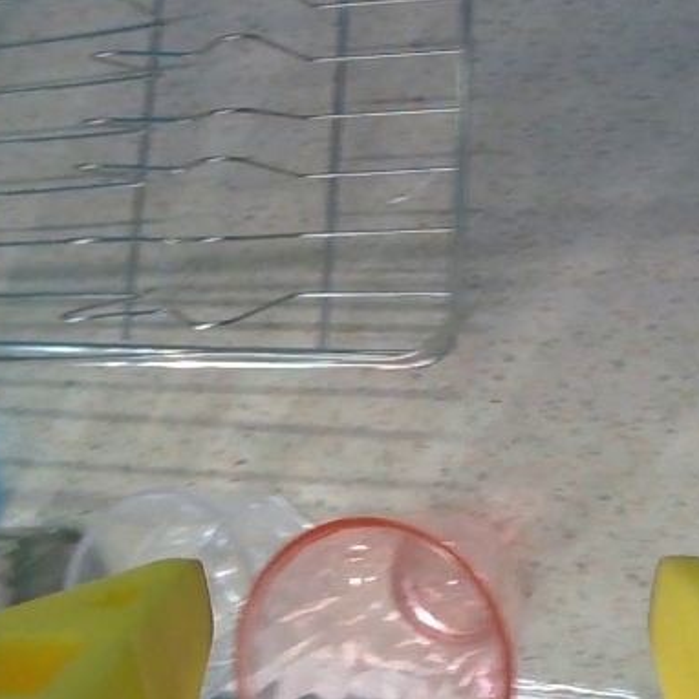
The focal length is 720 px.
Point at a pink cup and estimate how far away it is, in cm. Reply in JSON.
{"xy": [376, 623], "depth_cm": 26.4}
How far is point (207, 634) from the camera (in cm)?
9.4
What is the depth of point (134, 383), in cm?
39.1
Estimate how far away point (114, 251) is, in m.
0.406
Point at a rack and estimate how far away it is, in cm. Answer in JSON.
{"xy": [169, 123], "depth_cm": 40.8}
